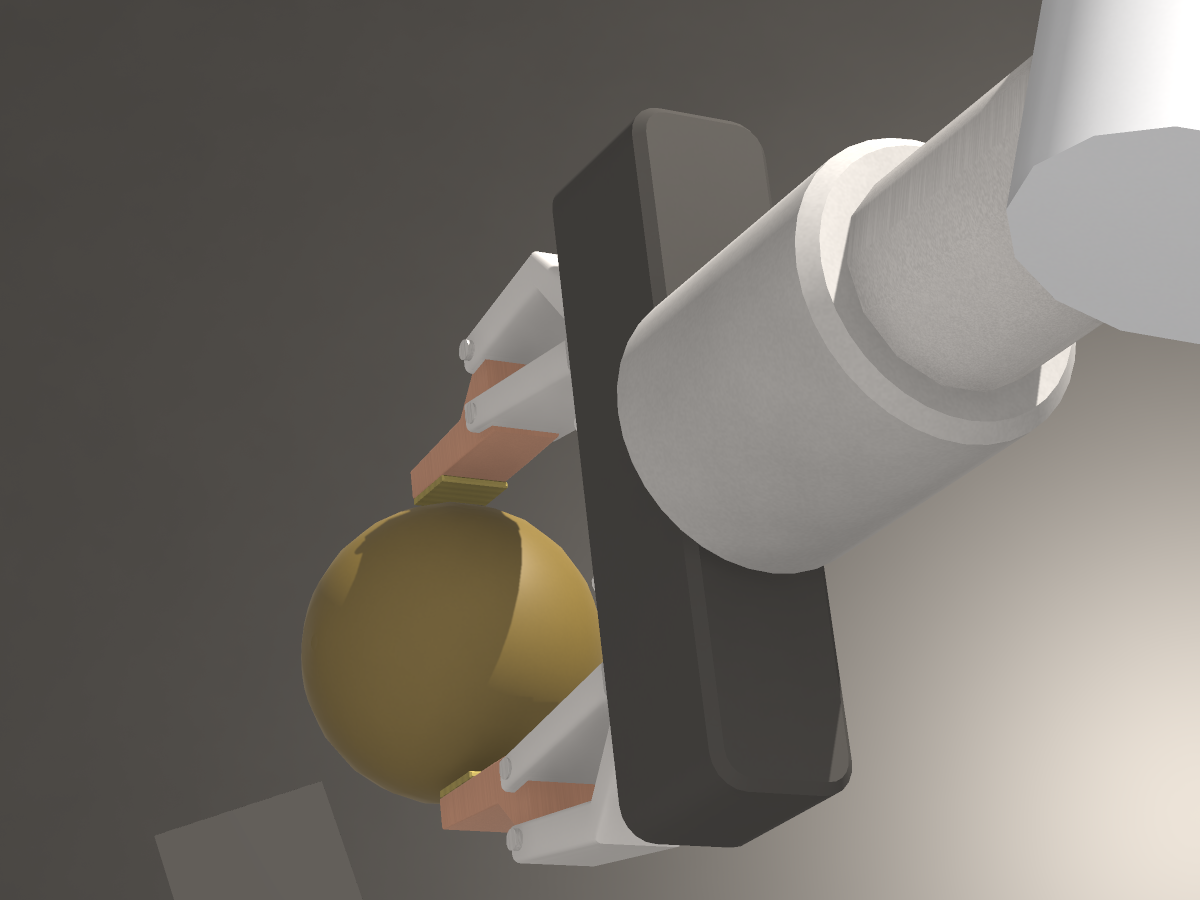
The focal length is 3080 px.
The camera's distance to the ball at [444, 644] comes out to 0.648 metres.
In this photo, of the surface at [413, 751] and the surface at [980, 877], the one closer to the camera is the surface at [413, 751].
From the look of it, the surface at [1049, 141] is 0.452 metres from the camera.
The depth offset of the surface at [583, 564] relative to the surface at [466, 746] is 1.253 metres.
